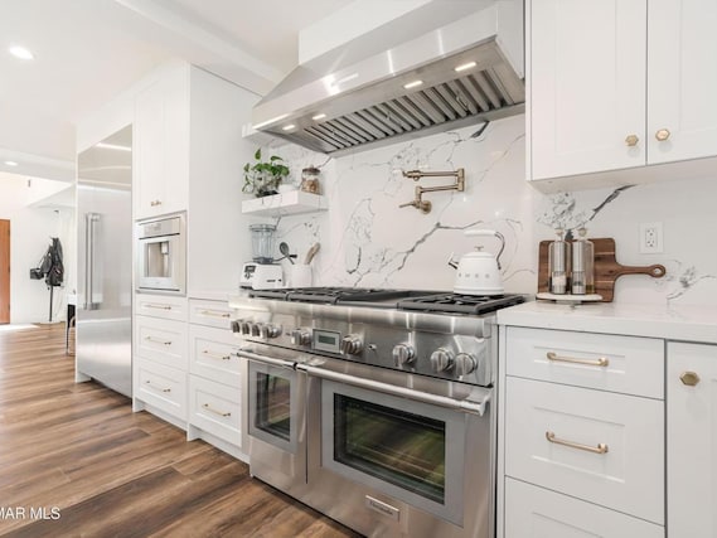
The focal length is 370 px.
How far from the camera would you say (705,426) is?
879 millimetres

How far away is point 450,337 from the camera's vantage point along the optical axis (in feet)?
3.90

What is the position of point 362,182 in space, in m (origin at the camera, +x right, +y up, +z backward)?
(0.03, 0.54, -2.31)

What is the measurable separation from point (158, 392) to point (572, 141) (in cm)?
286

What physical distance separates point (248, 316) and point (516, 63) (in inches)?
62.8

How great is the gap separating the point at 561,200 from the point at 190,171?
2.17m

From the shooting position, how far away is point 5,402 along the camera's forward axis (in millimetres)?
3039

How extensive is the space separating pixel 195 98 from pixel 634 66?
239 centimetres

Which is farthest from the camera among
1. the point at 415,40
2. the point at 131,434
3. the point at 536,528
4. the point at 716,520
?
the point at 131,434

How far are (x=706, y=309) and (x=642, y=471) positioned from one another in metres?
0.66

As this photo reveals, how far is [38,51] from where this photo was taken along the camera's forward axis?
8.41ft

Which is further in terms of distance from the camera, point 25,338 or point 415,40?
point 25,338

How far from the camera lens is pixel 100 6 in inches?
74.0

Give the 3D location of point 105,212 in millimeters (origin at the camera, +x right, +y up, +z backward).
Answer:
(-2180, 490, -3284)

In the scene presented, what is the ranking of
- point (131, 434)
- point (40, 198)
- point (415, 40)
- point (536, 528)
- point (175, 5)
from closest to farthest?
1. point (536, 528)
2. point (415, 40)
3. point (175, 5)
4. point (131, 434)
5. point (40, 198)

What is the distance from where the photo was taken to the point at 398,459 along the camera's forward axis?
1375 millimetres

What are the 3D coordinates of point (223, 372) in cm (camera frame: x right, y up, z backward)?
(-76, -59, -212)

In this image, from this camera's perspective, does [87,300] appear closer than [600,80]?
No

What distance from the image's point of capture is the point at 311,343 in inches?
62.7

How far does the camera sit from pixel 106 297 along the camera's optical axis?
10.6 ft

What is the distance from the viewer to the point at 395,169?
7.03 ft

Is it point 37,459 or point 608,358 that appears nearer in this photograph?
point 608,358

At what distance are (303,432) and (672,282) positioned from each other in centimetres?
161
